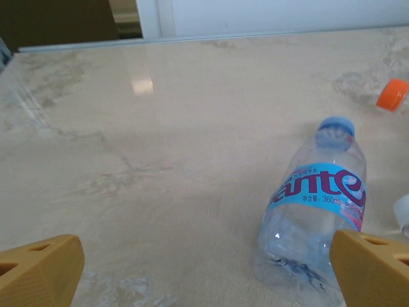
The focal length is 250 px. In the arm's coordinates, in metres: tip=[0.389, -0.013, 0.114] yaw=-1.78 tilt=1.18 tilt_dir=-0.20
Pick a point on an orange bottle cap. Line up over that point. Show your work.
Orange bottle cap: pixel (392, 94)
Where the gripper would land: (206, 299)
Offset right in the picture ≈ 0.183 m
Offset up in the picture ≈ 0.167 m
Picture right, in the arm's axes = (cos(yaw), sin(yaw)) = (cos(-1.78), sin(-1.78)) = (-0.208, -0.978)
Picture up, in the arm's axes = (-sin(yaw), cos(yaw)) = (0.978, -0.208)
Move = offset right × picture right + offset up × picture up = 0.183 × (-0.208, -0.978) + 0.167 × (0.978, -0.208) = (0.125, -0.214) m
New position = tip + move = (0.389, -0.013) + (0.125, -0.214) = (0.514, -0.227) m
Distance to move = √(0.125² + (-0.214)²) = 0.248 m
Lined up already (within 0.02 m)? 0.248 ≥ 0.02, so no
